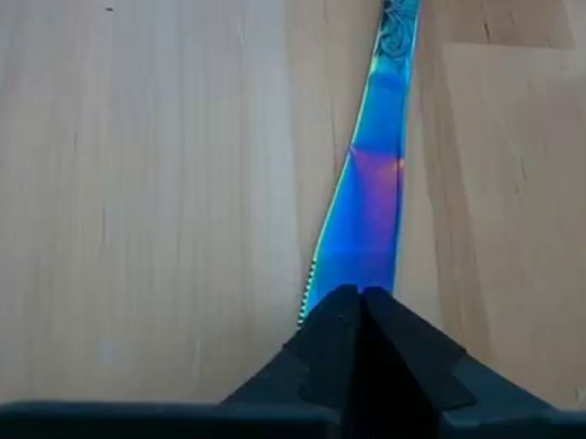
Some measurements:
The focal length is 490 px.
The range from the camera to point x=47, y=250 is 12.1 cm.
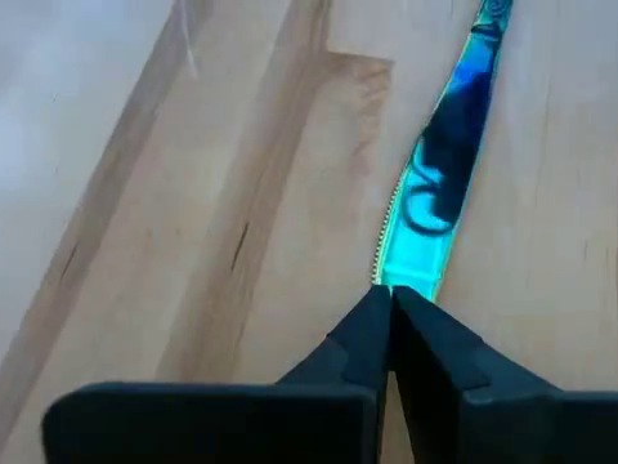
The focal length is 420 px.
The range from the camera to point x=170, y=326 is 11.0 cm.
